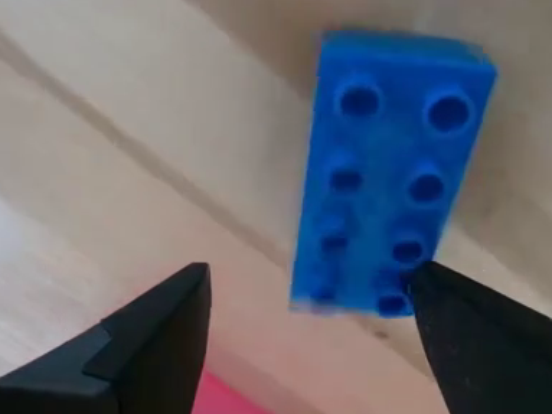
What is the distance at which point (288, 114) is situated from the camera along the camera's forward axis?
0.382 feet

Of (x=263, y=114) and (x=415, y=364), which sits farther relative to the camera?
(x=415, y=364)

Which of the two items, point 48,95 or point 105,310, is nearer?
point 48,95

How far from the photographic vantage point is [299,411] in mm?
178

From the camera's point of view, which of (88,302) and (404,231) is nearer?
(404,231)

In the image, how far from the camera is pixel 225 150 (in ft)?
0.415

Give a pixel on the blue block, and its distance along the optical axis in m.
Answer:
(391, 175), 0.097 m

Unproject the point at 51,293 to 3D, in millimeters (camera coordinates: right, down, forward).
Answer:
(-86, 33, 178)

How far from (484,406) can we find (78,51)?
0.123 m

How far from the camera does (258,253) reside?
0.142 metres

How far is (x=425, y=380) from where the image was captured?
15.3 cm

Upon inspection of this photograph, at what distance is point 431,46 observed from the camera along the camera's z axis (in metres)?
0.092

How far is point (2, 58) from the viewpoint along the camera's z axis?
12.9 centimetres

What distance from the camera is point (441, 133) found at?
0.091 meters

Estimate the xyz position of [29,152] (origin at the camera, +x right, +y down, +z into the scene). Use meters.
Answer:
(-0.076, -0.017, 0.144)

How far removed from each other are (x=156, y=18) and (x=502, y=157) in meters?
0.089

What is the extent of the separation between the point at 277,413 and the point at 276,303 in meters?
0.058

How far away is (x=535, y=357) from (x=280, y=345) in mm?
105
